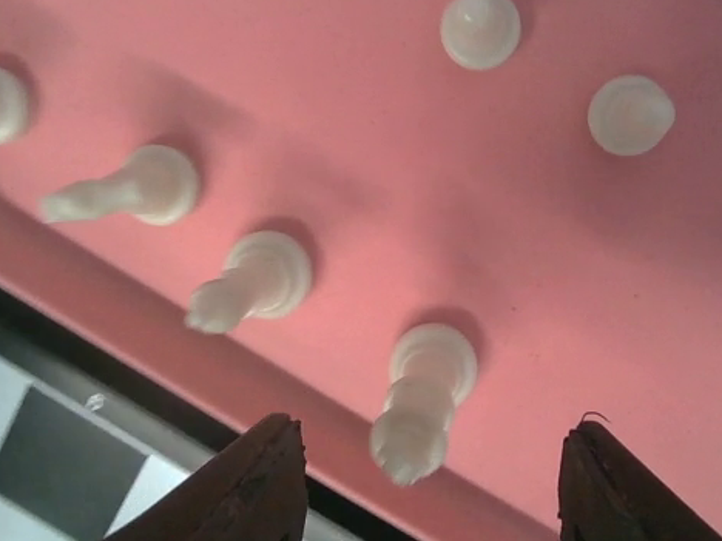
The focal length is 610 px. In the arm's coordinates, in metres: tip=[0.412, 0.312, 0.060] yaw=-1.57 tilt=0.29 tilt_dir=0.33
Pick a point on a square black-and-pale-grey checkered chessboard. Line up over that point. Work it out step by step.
Square black-and-pale-grey checkered chessboard: at (37, 477)
Where the gripper would land: (440, 439)
Gap right in the image ≈ -0.097 m
Gap up in the image ≈ -0.029 m
Image right, in the arm's axes = (cos(yaw), sin(yaw)) = (cos(-1.57), sin(-1.57)) = (0.001, -1.000)
Image up, in the arm's axes = (-sin(yaw), cos(yaw)) = (1.000, 0.001)
Move = gap right · image right + gap up · image up = -0.097 · (0.001, -1.000) + (-0.029) · (1.000, 0.001) = (-0.029, 0.097) m
Target = tip + move = (0.412, 0.312) + (-0.029, 0.097) = (0.383, 0.409) m
Length of the move = √((-0.029)² + 0.097²) = 0.101 m
Lined up to begin with (within 0.02 m)? 0.101 ≥ 0.02, so no
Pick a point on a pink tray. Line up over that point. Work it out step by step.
Pink tray: at (641, 292)
Where the gripper would land: (440, 439)
Gap right in the image ≈ 0.039 m
Gap up in the image ≈ 0.016 m
Image right, in the arm's axes = (cos(yaw), sin(yaw)) = (cos(-1.57), sin(-1.57)) = (0.001, -1.000)
Image up, in the arm's axes = (-sin(yaw), cos(yaw)) = (1.000, 0.001)
Move = gap right · image right + gap up · image up = 0.039 · (0.001, -1.000) + 0.016 · (1.000, 0.001) = (0.016, -0.039) m
Target = tip + move = (0.412, 0.312) + (0.016, -0.039) = (0.428, 0.273) m
Length of the move = √(0.016² + (-0.039)²) = 0.042 m
Lined up to begin with (within 0.02 m)? 0.042 ≥ 0.02, so no
